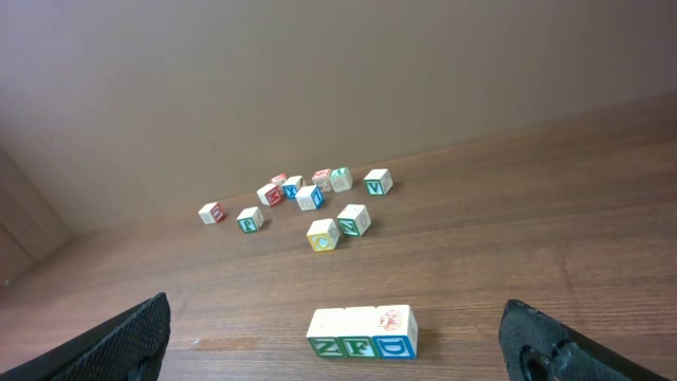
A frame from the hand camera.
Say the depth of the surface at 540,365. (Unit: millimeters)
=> 79
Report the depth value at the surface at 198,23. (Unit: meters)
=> 0.587
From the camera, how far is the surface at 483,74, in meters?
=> 0.528
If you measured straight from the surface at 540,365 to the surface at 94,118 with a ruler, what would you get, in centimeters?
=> 89.3
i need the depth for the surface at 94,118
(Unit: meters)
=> 0.738
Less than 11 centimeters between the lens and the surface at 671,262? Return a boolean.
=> False
